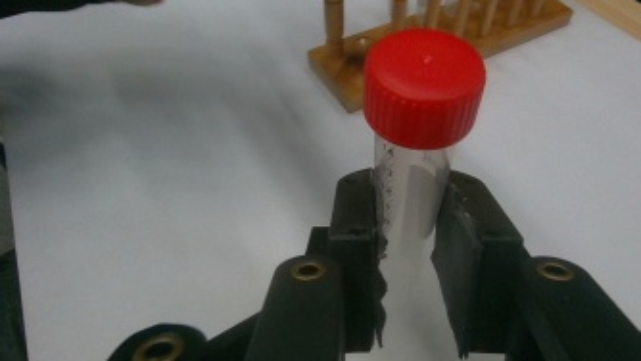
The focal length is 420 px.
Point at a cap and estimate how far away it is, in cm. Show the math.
Location: (425, 68)
Opposite edges: (421, 149), (427, 30)
Apparent size = sqrt((427 - 421)^2 + (149 - 30)^2) = 119 px
Actual size: about 1.9 cm
Distance = focal length * actual size / apparent size = 420 * 1.9 / 119 = 6.7 cm
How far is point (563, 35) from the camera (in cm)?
38.0
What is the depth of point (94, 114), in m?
0.304
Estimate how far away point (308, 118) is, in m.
0.308
